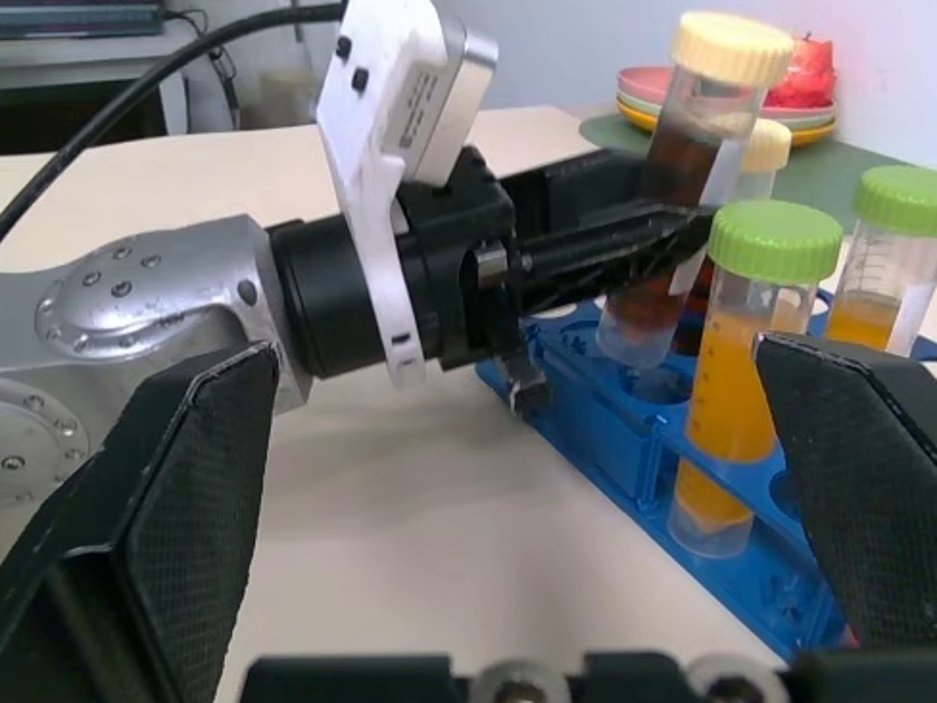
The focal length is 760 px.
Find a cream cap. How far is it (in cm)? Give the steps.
Location: (724, 48)
Opposite edges: (676, 33), (787, 65)
Size in the image = √((787 - 676)² + (65 - 33)²) = 116 px
True size ≈ 3.2 cm
Depth = focal length · true size / size in the image = 760 · 3.2 / 116 = 21.0 cm
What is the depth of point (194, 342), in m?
0.190
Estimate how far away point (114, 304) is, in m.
0.189
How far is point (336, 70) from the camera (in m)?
0.193
